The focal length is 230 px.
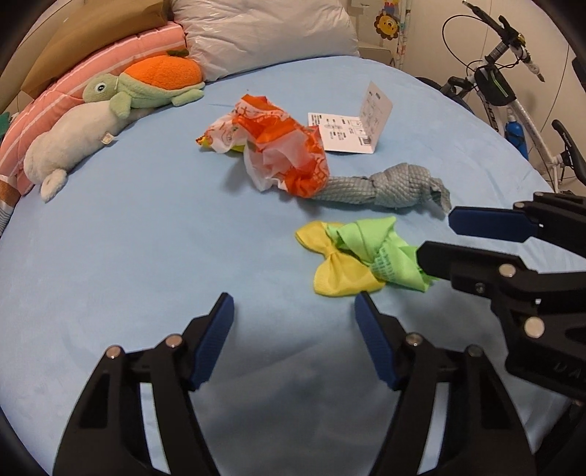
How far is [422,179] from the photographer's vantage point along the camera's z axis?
15.5cm

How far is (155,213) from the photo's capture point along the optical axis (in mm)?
177

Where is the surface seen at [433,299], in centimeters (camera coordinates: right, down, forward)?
(9.7, 4.2, 13.2)

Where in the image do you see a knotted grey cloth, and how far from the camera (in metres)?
(388, 186), 0.161 metres

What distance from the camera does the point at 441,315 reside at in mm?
125

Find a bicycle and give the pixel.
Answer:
[497,86]

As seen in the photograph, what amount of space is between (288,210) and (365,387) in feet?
0.452

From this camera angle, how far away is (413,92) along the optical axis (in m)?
0.341

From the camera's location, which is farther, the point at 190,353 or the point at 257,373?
the point at 257,373

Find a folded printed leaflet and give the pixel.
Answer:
[351, 128]

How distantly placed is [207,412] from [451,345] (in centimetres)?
16.2

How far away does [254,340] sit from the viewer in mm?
123

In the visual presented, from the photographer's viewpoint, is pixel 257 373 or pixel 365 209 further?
pixel 365 209

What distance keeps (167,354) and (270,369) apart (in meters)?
0.067

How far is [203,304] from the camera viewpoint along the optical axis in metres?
0.134

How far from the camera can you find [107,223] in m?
0.172

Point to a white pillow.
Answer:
(264, 33)

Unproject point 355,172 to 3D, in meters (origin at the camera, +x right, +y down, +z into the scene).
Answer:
(0.058, -0.064, 0.201)

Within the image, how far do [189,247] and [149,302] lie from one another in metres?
0.053

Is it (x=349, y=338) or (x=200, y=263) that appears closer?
(x=349, y=338)

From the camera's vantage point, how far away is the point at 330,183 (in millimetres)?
166
